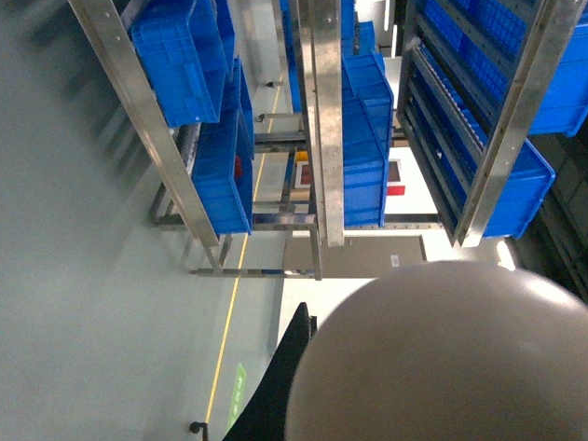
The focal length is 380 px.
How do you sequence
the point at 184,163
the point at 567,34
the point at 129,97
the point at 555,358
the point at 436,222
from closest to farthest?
the point at 555,358 → the point at 567,34 → the point at 129,97 → the point at 184,163 → the point at 436,222

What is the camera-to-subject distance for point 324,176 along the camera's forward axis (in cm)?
127.6

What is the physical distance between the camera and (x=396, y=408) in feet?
0.231

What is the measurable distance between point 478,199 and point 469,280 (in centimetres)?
133.1

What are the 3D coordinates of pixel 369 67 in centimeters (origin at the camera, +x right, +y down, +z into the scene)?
(36.7, -74.3, 183.1)

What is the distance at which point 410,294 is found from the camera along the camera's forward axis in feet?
0.288

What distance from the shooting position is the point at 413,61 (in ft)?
6.054

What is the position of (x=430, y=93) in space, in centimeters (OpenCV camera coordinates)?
(63.5, -59.3, 175.3)

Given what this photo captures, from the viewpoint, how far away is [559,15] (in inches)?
32.55

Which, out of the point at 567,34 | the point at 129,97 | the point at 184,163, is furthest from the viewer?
the point at 184,163

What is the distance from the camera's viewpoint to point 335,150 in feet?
3.917

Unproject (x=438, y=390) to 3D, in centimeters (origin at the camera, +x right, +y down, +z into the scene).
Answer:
(2.7, 3.2, 7.0)

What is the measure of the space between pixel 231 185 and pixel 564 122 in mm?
1084

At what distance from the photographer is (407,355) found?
0.252 ft

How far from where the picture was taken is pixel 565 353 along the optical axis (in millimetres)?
70

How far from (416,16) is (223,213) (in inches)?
49.17

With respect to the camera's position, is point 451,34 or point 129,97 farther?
point 451,34

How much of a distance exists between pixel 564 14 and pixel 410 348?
1.058 meters

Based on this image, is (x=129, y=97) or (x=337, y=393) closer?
(x=337, y=393)

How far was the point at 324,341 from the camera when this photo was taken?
0.293 feet

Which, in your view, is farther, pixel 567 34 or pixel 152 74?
pixel 152 74

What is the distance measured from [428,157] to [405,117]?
1.287 ft
